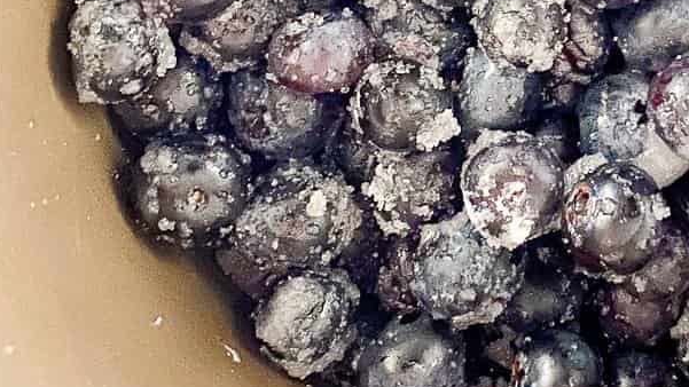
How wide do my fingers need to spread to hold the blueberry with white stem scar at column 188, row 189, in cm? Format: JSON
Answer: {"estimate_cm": 1.8}
